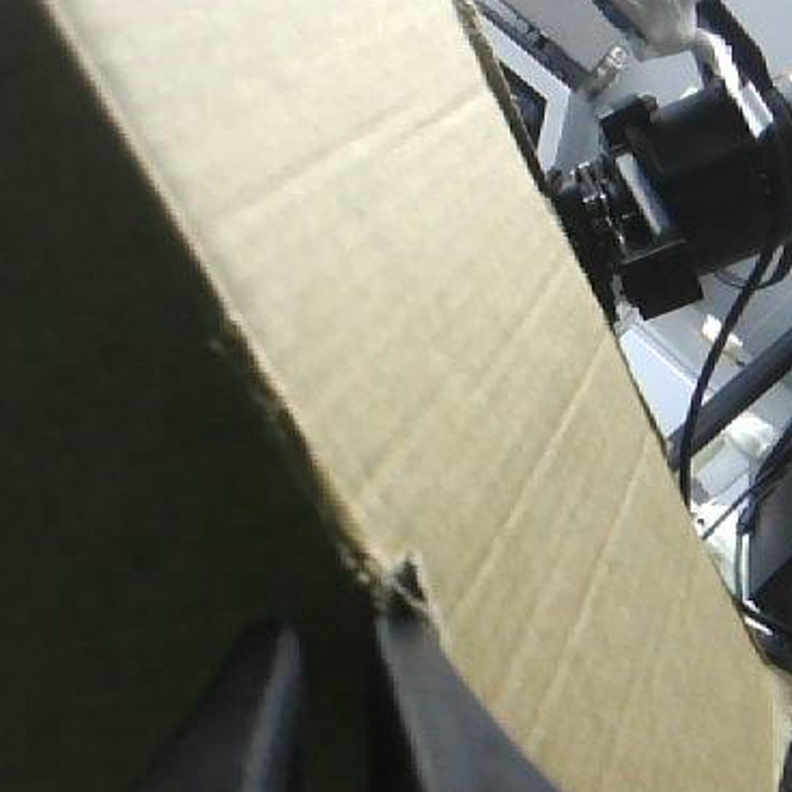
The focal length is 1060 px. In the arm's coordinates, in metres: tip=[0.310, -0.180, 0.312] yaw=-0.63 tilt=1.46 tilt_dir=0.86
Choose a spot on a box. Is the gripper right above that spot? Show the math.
Box: at (132, 298)
Spot straight below the gripper: (341, 695)
Offset right in the image ≈ -0.043 m
Offset up in the image ≈ 0.011 m
Image right, in the arm's axes = (cos(yaw), sin(yaw)) = (cos(-0.63), sin(-0.63)) = (0.808, -0.589)
Image up, in the arm's axes = (-sin(yaw), cos(yaw)) = (0.589, 0.808)
Move = offset right × image right + offset up × image up = -0.043 × (0.808, -0.589) + 0.011 × (0.589, 0.808) = (-0.028, 0.034) m
Target = tip + move = (0.310, -0.180) + (-0.028, 0.034) = (0.282, -0.146) m
Distance to move = √((-0.028)² + 0.034²) = 0.044 m
Lined up (within 0.02 m)? 0.044 ≥ 0.02, so no
